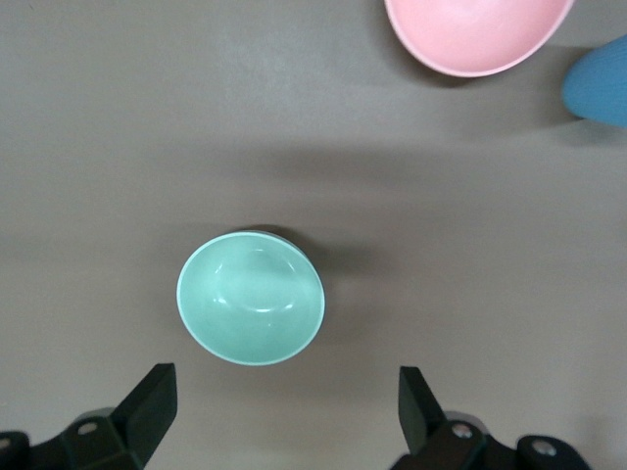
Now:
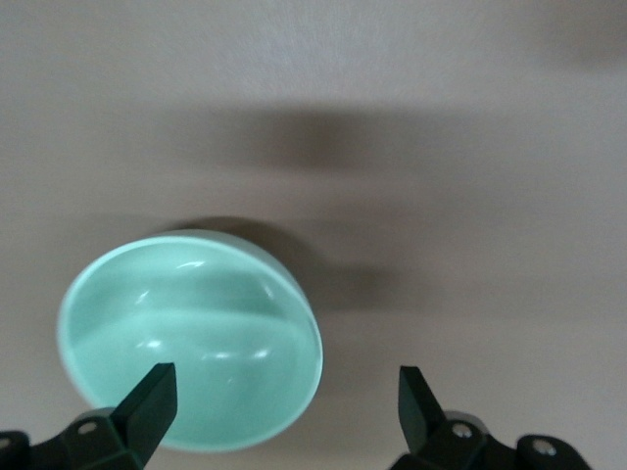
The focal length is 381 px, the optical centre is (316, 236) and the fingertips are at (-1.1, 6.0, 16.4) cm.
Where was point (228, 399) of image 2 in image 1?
[268, 335]
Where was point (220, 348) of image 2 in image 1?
[263, 304]
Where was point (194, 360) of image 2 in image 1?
[247, 310]
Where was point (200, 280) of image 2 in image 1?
[251, 261]
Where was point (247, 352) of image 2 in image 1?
[279, 306]
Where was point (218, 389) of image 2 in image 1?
[263, 328]
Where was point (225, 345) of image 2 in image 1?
[266, 302]
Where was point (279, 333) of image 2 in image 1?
[299, 294]
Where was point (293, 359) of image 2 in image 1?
[308, 309]
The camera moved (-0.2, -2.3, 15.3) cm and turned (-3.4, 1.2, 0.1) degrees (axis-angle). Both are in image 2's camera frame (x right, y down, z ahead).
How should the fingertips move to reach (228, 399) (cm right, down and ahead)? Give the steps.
Same point in image 1: (268, 335)
Lens distortion: small
With the camera's turn undone = (268, 335) rotated by (3.4, -1.2, -0.1) degrees = (261, 312)
Parallax in y = 312 - 399 = -87 px
Pixels from centre = 312 - 236 = 76 px
Depth = (focal length * move down - pixels from centre * move ahead) / parallax = (381 * (-2.3) - 76 * 15.3) / (-87) = (-876.3 - 1162.8) / (-87) = -2039.1 / (-87) = 23.4 cm
Right of the camera = (x - centre x) * depth / focal length = (228 - 316) * 23.4 / 381 = -5.4 cm
Down from the camera = (y - centre y) * depth / focal length = (399 - 236) * 23.4 / 381 = 10.0 cm
Offset = (right, down, depth) - fingertips = (-5.4, 10.0, 23.4) - (-1.1, 6.0, 16.4) = (-4.3, 4.0, 7.0) cm
Between the fingers? no
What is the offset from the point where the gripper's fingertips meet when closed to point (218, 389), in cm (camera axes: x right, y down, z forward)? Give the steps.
Same point in image 1: (263, 328)
Lens distortion: small
With the camera's turn undone = (263, 328) rotated by (3.4, -1.2, -0.1) degrees = (256, 305)
Parallax in y = 305 - 389 = -84 px
Pixels from centre = 305 - 236 = 69 px
Depth = (focal length * move down - pixels from centre * move ahead) / parallax = (381 * (-2.3) - 69 * 15.3) / (-84) = (-876.3 - 1055.7) / (-84) = -1932 / (-84) = 23.0 cm
Right of the camera = (x - centre x) * depth / focal length = (218 - 316) * 23.0 / 381 = -5.9 cm
Down from the camera = (y - centre y) * depth / focal length = (389 - 236) * 23.0 / 381 = 9.2 cm
Offset = (right, down, depth) - fingertips = (-5.9, 9.2, 23.0) - (-1.1, 6.0, 16.4) = (-4.8, 3.2, 6.6) cm
Between the fingers? no
